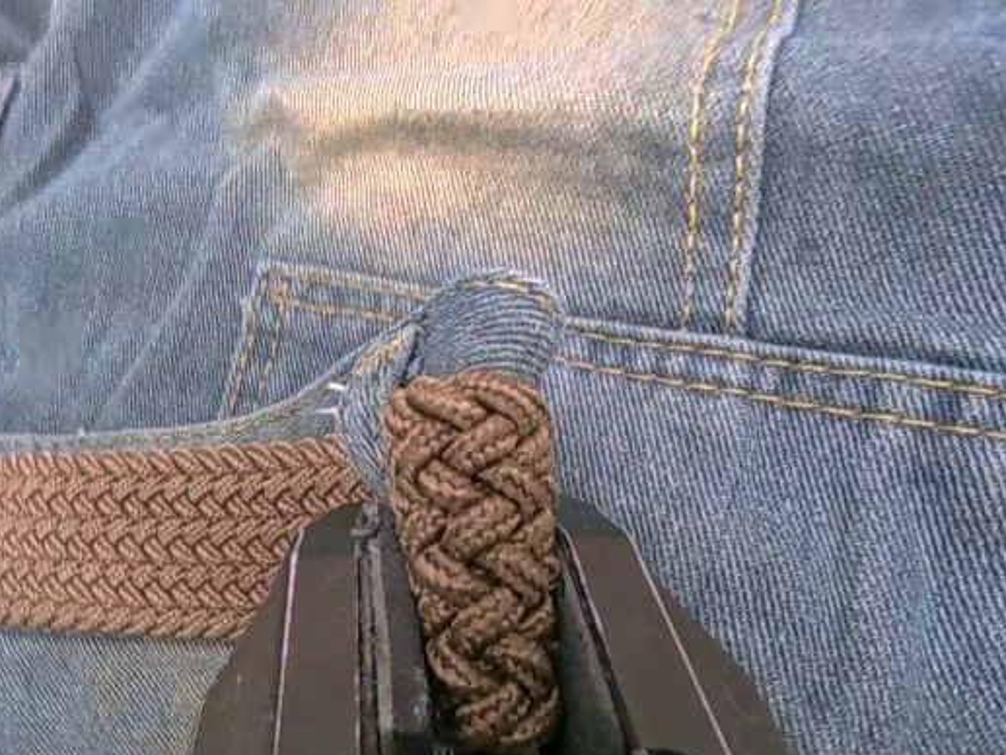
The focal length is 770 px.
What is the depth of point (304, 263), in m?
0.147
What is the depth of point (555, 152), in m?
0.133
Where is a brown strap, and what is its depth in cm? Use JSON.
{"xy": [473, 475], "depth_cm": 7.5}
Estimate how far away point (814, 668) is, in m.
0.089
